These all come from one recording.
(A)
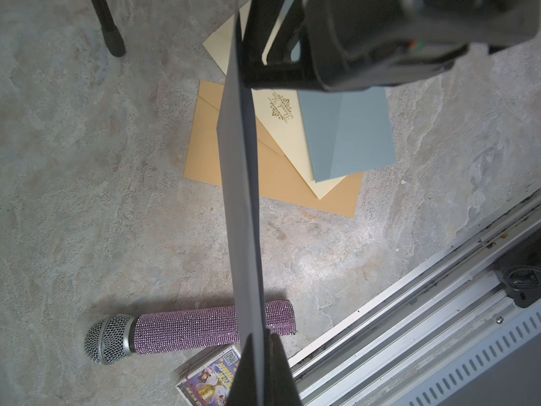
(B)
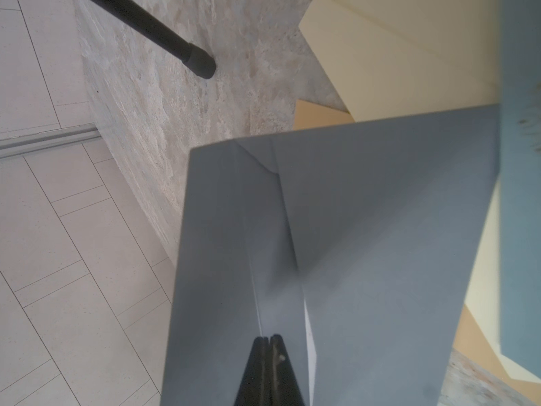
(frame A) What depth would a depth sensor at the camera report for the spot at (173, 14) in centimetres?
26.2 cm
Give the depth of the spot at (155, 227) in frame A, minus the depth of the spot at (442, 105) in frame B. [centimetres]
16.3 cm
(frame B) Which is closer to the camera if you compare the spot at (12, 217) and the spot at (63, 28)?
The spot at (63, 28)
